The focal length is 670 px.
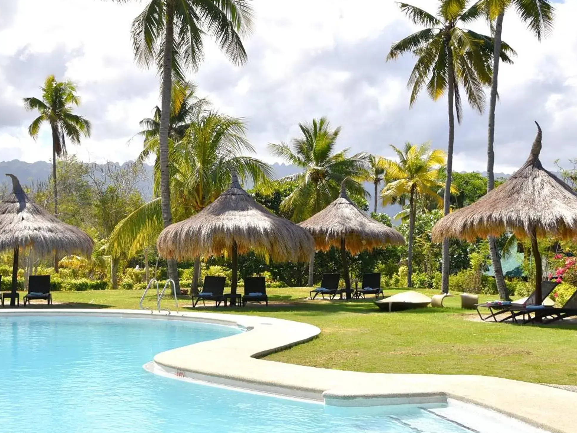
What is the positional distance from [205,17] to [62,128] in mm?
15729

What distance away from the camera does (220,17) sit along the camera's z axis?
64.5 feet

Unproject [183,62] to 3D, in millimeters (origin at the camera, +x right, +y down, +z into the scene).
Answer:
(-3249, -4750, 20727)

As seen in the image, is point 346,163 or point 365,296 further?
point 346,163

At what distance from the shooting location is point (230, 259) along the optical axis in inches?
1066

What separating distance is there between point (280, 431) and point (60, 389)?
10.1 ft

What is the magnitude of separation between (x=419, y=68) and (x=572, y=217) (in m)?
11.0

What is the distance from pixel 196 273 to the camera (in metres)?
20.6

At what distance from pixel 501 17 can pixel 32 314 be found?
14084 millimetres

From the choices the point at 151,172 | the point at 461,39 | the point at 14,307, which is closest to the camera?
the point at 14,307

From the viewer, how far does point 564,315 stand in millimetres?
12672

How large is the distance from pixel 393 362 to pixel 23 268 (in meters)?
28.8

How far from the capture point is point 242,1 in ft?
64.3

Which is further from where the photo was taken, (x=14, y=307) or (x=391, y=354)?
(x=14, y=307)

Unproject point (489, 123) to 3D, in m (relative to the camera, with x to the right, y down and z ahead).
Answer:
(5.48, -2.53, 18.52)

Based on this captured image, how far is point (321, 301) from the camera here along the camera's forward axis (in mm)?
18916

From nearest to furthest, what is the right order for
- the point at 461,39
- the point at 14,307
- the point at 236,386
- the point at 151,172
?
the point at 236,386, the point at 14,307, the point at 461,39, the point at 151,172

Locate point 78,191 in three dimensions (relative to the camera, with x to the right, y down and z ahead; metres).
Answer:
(-14.38, -1.72, 45.30)

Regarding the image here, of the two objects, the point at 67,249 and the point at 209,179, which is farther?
the point at 209,179

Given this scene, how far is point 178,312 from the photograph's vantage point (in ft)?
47.9

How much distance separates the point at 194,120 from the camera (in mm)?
27898

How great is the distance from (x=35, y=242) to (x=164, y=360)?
10.9 metres

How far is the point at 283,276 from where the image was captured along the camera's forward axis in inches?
1077
